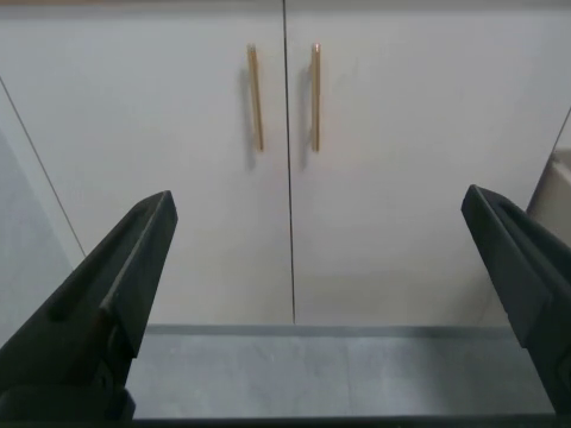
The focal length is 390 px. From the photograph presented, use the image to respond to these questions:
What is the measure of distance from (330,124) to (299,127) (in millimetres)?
48

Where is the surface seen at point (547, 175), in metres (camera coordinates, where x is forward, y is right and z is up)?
(0.640, 0.444, 0.066)

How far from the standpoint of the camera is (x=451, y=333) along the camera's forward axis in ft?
3.224

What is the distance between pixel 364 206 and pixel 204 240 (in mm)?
309

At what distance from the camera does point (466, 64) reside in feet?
1.731

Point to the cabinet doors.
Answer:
(389, 178)

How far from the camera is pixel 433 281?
804mm

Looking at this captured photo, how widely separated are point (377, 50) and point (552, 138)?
12.63 inches

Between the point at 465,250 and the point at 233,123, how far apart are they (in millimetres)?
501

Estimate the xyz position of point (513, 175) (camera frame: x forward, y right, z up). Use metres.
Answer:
(0.635, 0.381, 0.065)

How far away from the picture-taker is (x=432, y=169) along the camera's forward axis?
2.079 ft

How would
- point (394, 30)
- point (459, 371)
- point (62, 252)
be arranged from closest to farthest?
point (394, 30), point (62, 252), point (459, 371)

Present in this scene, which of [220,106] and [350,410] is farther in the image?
[350,410]

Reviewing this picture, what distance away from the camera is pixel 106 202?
688mm

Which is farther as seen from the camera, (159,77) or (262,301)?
(262,301)

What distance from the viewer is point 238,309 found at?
87.6 centimetres

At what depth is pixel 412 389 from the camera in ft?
2.922

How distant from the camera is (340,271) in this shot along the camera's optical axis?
0.794 m
